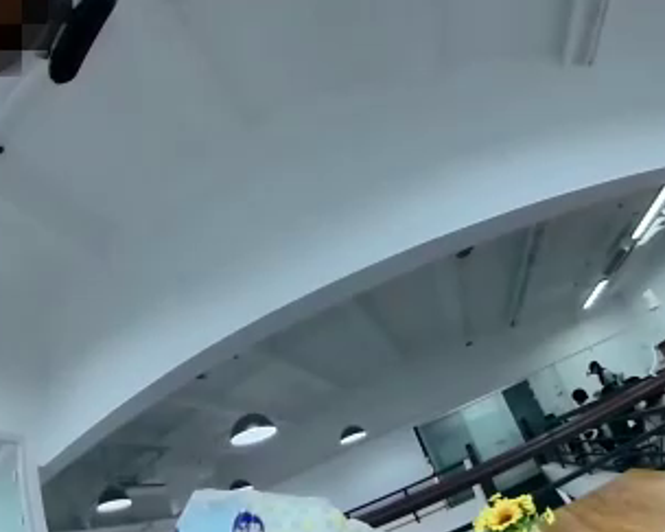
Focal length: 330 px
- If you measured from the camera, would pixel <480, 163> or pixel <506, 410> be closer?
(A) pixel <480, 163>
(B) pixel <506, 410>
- A
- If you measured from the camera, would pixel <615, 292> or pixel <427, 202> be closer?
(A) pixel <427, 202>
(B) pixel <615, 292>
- A
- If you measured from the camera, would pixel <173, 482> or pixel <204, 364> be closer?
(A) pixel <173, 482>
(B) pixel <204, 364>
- B
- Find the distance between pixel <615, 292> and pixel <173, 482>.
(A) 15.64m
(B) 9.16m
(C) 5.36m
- B
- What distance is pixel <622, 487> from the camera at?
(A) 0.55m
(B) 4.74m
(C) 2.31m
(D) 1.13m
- A
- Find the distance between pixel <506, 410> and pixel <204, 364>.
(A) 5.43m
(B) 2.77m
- A
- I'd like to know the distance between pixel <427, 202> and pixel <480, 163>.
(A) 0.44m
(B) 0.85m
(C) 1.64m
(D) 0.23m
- A
